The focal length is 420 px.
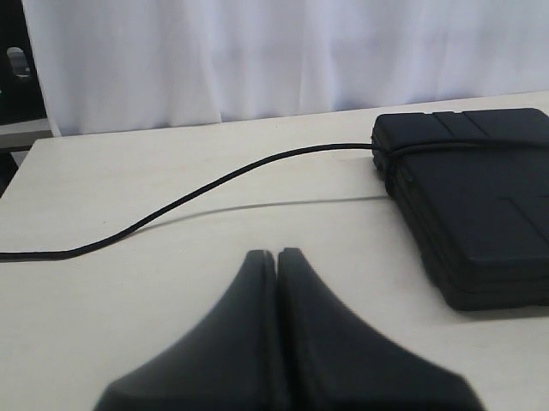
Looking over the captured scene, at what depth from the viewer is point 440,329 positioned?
0.339m

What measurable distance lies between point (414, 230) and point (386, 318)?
0.358ft

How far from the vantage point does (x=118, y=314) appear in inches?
14.10

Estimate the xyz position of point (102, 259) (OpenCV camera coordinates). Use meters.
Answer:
(-0.167, 0.071, 0.417)

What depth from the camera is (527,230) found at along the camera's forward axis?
35.4cm

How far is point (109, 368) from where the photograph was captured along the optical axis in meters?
0.315

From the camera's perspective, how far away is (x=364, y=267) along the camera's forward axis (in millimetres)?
399

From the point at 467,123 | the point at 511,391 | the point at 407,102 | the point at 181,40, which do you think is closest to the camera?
the point at 511,391

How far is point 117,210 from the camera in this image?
487mm

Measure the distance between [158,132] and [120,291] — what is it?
13.30 inches

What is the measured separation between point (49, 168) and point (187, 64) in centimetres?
24.0

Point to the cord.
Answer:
(214, 185)

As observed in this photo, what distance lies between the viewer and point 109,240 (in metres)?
0.435

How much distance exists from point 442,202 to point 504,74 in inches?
18.66

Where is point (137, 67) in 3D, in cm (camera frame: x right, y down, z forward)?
(-19.7, -17.4, 62.0)

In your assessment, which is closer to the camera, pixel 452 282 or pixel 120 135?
pixel 452 282

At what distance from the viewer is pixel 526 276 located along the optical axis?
1.091ft
